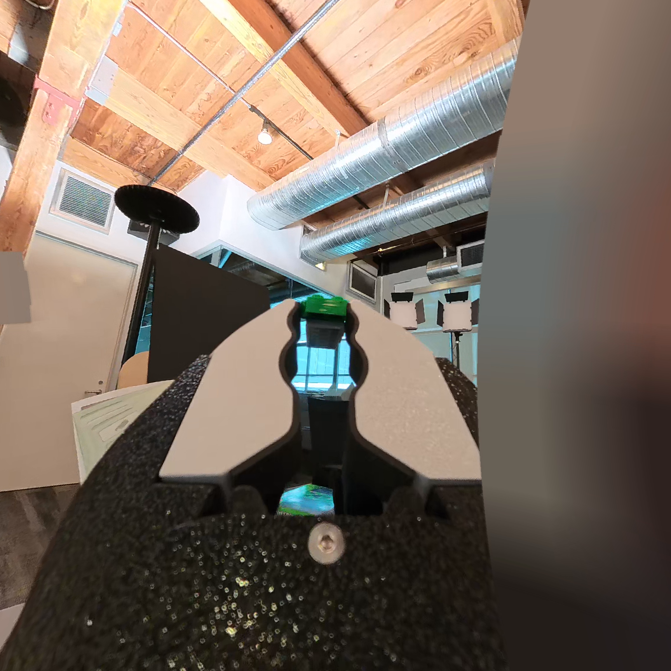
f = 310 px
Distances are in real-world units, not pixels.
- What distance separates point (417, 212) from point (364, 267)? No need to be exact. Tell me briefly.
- approx 2.0 meters
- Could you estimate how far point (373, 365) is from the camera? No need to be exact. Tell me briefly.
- About 0.1 meters.
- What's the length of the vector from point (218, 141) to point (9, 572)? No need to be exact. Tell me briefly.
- About 3.5 meters, straight-line.
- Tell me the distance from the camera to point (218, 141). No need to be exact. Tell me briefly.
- Roughly 3.0 meters from the viewpoint.
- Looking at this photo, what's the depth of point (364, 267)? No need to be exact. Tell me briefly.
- About 4.9 meters.
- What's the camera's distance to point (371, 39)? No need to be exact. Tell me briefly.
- Around 2.1 meters.
